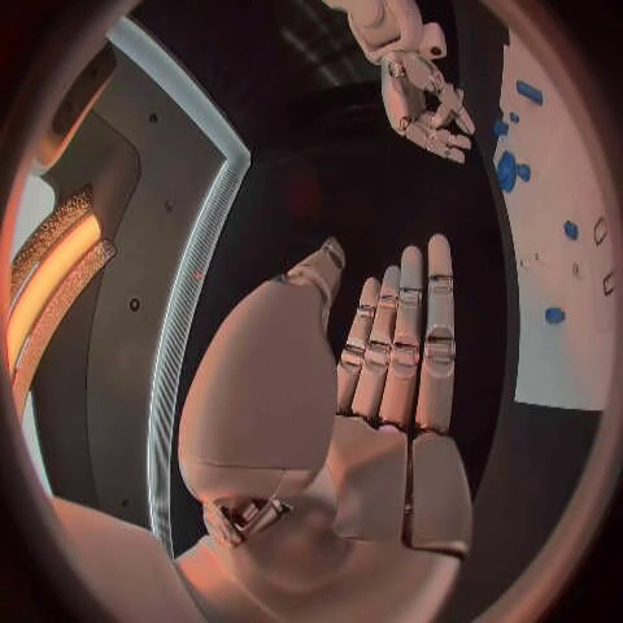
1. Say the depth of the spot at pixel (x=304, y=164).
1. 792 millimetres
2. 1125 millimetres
2. 1125 millimetres
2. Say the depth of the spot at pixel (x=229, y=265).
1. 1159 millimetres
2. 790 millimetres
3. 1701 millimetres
1. 1159 millimetres
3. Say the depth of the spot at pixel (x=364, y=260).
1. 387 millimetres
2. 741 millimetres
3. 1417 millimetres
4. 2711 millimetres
2. 741 millimetres
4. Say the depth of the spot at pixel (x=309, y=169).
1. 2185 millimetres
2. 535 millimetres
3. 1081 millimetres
3. 1081 millimetres
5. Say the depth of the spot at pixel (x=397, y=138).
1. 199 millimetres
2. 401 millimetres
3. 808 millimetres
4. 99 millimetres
3. 808 millimetres
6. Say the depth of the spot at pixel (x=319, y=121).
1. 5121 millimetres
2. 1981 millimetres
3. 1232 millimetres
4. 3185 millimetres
3. 1232 millimetres
